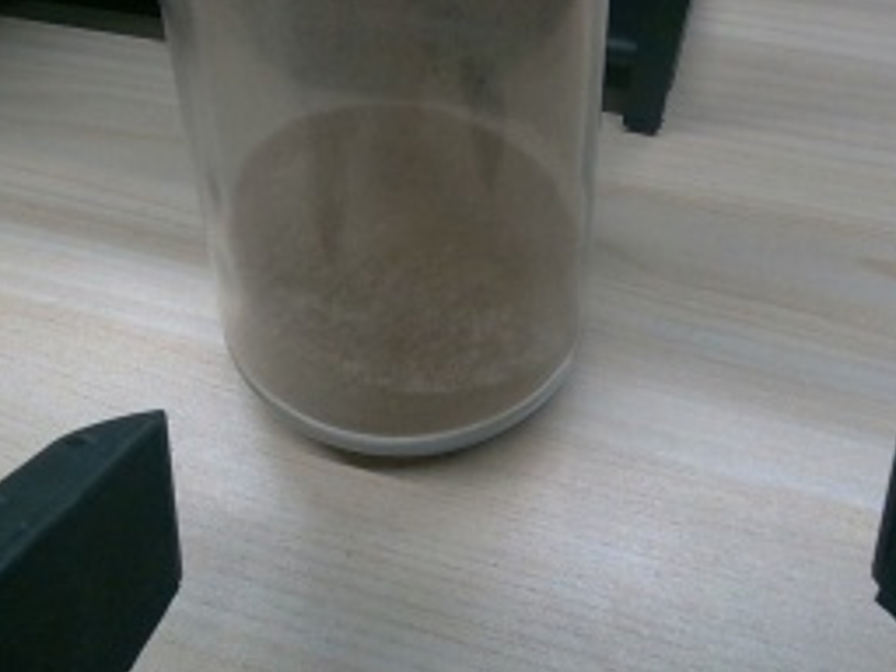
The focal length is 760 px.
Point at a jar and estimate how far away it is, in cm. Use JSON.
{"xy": [390, 89], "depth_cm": 12.5}
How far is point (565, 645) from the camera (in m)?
0.157
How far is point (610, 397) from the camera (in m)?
0.196
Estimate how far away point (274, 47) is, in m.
0.123
